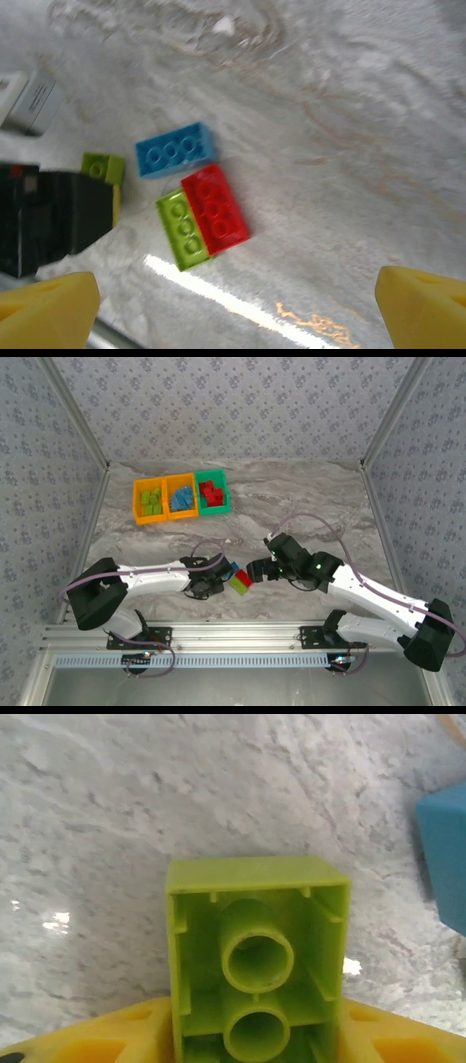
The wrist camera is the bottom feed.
Between pixel (45, 993) and the lime green lego located at (257, 932), which is at greater depth? Reply in plain English.
Pixel (45, 993) is the more distant one.

how far between pixel (111, 978) and pixel (82, 998)
Use meters. Reply in plain English.
About 0.009 m apart.

Verify: pixel (82, 998) has smaller depth from the camera than pixel (338, 902). Return a boolean.
False

Find the real distance, not the image one, between pixel (338, 902) and pixel (45, 993). Use meters. Reply in plain English.
That's roughly 0.069 m.

how far away is pixel (111, 978) from the camera in this shot
Use meters. Reply in plain English.
Close to 0.091 m.

does pixel (146, 1017) exceed 0.04 m in distance from the camera
Return a boolean.
True

depth from camera for pixel (51, 896)
Use meters. Reply in plain English.
0.083 m.

